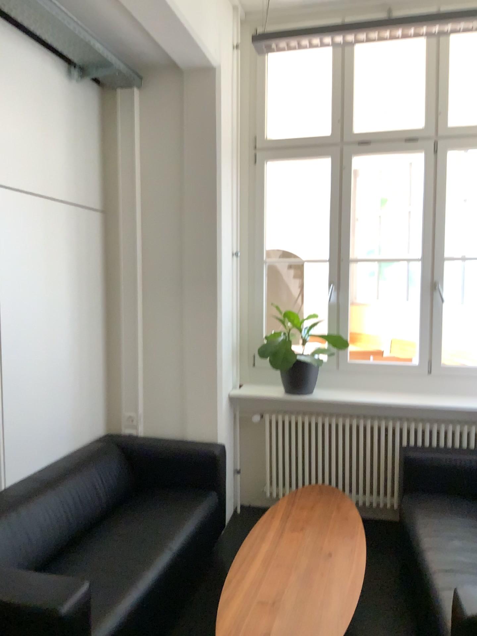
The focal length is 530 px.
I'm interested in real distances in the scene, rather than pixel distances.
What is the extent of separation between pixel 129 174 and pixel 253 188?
0.94m

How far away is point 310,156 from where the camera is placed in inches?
150

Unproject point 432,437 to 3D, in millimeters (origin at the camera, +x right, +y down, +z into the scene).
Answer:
(1267, 821, 3457)

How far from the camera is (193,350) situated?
3.51 m

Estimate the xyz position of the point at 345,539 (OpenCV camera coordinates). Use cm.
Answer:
(54, 114, 265)

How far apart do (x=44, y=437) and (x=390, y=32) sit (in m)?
2.68

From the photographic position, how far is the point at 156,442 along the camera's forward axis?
11.0ft

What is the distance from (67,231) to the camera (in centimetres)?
317

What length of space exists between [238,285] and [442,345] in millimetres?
1498

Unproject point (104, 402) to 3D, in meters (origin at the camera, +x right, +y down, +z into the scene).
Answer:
(-0.90, 0.62, 3.59)

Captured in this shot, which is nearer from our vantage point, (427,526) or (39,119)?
(427,526)

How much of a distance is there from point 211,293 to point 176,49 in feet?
4.88

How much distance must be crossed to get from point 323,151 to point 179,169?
1046mm

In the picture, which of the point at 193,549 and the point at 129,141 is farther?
the point at 129,141

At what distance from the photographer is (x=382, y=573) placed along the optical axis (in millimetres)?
2916

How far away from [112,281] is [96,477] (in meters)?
1.32

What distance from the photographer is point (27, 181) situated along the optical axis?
9.11 ft

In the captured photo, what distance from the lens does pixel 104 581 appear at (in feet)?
7.49

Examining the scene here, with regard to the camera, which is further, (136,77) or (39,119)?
(136,77)

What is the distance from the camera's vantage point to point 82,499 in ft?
8.79

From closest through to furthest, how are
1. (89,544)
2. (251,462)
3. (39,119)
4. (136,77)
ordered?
(89,544) → (39,119) → (136,77) → (251,462)

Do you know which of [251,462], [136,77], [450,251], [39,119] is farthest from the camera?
[251,462]

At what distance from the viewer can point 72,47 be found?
286 centimetres
